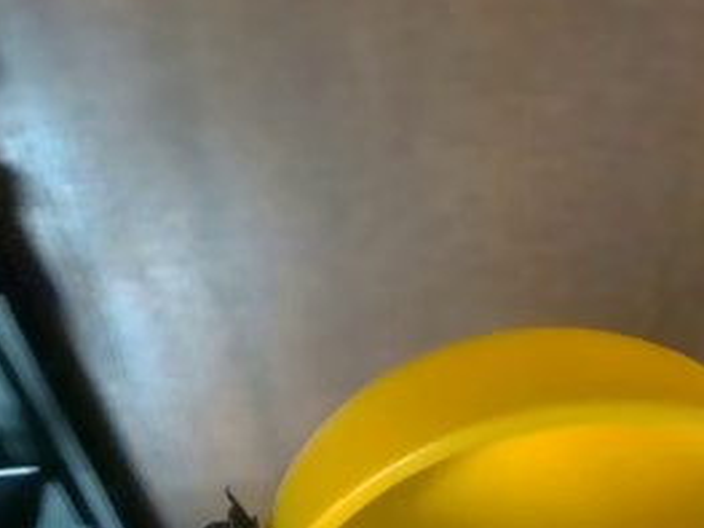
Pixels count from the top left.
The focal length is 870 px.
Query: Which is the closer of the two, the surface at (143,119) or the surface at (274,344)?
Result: surface at (143,119)
